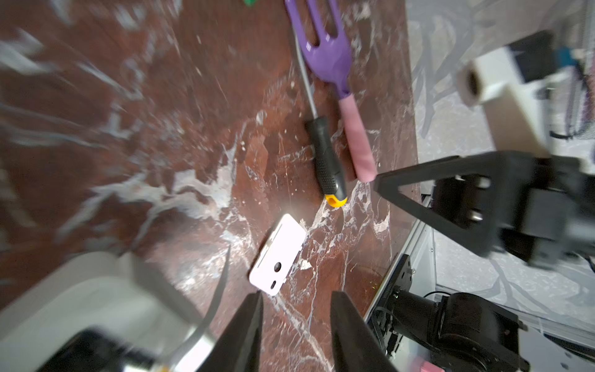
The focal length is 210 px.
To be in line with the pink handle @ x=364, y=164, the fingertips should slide 83 mm right.
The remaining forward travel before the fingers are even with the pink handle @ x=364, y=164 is 176 mm.
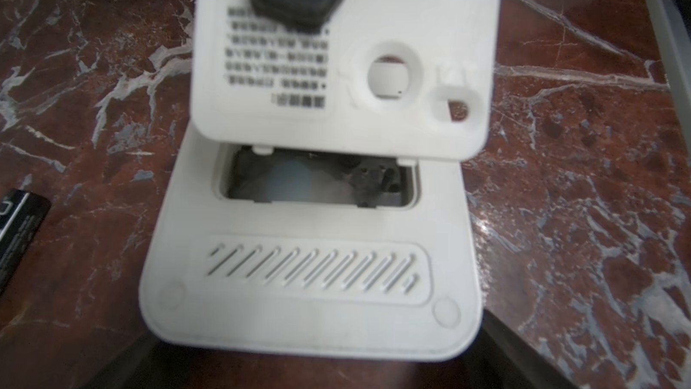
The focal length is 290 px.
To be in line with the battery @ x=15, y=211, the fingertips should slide 118 mm left.
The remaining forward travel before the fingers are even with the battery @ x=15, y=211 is 28 mm.
